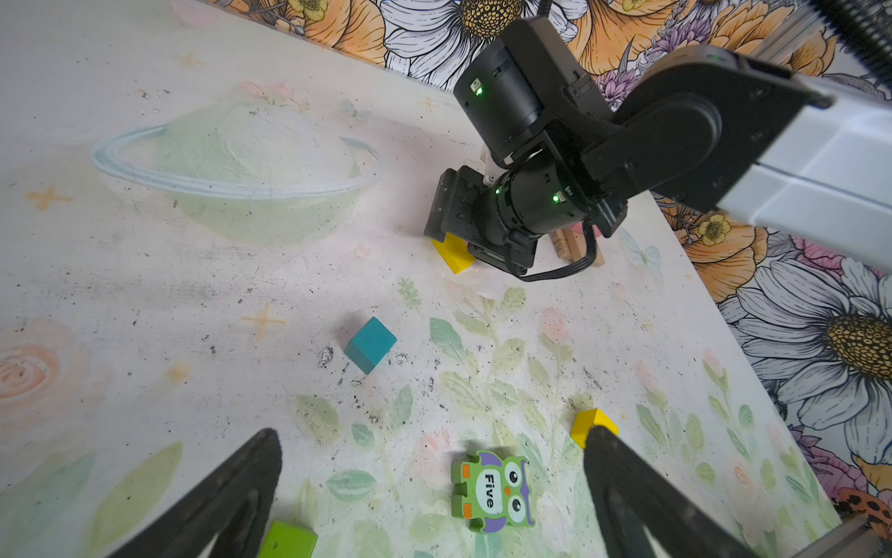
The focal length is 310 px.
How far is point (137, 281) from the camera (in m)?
0.245
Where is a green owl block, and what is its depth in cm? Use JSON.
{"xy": [490, 501], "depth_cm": 25.8}
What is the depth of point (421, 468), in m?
0.265
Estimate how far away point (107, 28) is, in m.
0.345
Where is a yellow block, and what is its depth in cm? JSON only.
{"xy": [596, 415], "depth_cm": 33.1}
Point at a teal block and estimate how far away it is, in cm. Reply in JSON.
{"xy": [373, 342], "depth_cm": 26.8}
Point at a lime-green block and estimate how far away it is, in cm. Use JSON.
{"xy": [292, 537], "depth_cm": 19.0}
